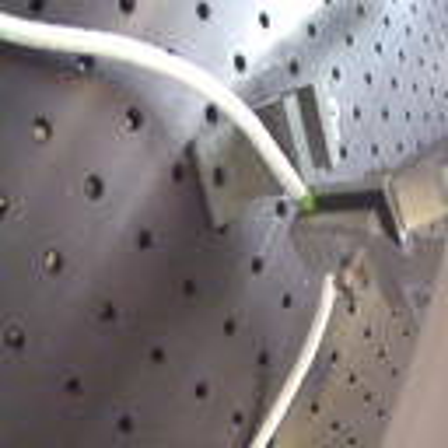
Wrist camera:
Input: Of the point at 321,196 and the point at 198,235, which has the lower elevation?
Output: The point at 198,235.
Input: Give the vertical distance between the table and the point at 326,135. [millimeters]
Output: Approx. 28 mm.
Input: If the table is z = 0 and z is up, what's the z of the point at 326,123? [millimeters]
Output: Approx. 28 mm.
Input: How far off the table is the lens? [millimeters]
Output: Approx. 127 mm.
